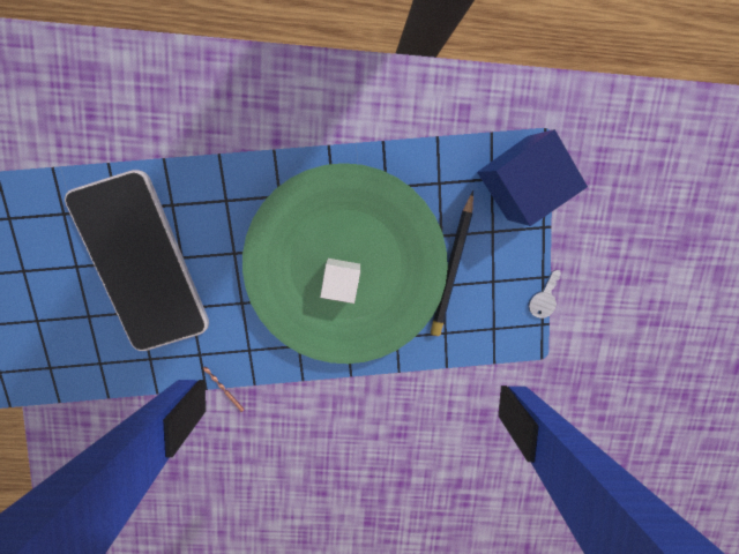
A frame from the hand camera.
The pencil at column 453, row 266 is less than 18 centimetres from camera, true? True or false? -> False
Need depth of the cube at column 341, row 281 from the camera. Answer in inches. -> 13.4 inches
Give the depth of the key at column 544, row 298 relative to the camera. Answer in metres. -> 0.381 metres
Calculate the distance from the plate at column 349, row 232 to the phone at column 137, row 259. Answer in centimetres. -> 17.9 centimetres
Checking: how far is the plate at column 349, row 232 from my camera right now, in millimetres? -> 361 millimetres
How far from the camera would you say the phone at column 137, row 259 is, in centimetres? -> 35.5 centimetres
